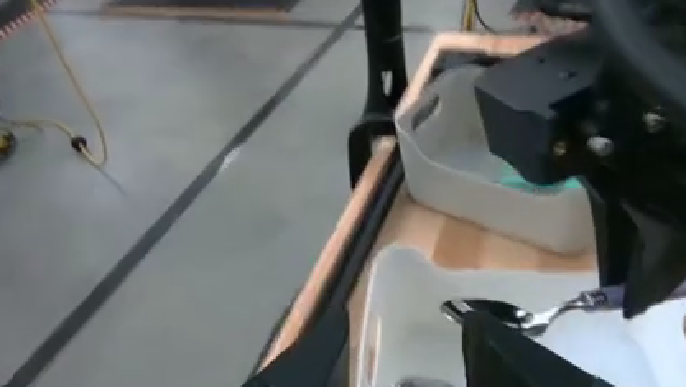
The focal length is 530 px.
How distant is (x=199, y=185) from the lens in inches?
80.80

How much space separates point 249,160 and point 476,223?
1745 mm

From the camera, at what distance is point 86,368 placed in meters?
1.44

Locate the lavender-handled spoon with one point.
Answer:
(570,303)

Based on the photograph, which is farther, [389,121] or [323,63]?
[323,63]

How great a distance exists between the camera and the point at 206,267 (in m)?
1.69

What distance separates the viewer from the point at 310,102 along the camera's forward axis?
2.45 metres

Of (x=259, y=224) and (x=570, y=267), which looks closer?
(x=570, y=267)

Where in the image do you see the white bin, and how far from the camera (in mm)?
[418, 336], 367 mm

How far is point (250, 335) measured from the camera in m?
1.45

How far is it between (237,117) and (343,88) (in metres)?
0.50

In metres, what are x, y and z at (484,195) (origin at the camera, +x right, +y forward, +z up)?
(0.117, 0.437, -0.002)

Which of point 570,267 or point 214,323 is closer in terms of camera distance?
point 570,267

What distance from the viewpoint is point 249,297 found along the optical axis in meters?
1.56

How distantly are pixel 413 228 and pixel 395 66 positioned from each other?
168.2 centimetres

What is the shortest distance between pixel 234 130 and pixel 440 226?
1.95 m

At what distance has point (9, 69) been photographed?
3.09 metres

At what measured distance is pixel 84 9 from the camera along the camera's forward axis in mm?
3767

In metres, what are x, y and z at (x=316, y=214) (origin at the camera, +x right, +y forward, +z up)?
(-0.088, 1.822, -0.075)
